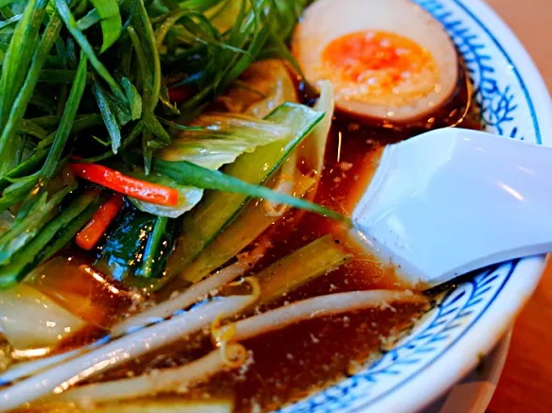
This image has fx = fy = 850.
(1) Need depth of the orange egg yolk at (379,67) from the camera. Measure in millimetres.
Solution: Approximately 253 mm
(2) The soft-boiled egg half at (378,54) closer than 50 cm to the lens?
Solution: Yes
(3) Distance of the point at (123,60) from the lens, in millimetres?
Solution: Approximately 203 mm
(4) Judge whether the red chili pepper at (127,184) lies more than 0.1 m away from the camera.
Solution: Yes
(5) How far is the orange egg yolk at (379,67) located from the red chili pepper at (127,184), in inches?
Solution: Approximately 3.7 in
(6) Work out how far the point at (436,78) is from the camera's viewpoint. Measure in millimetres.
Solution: Approximately 247 mm
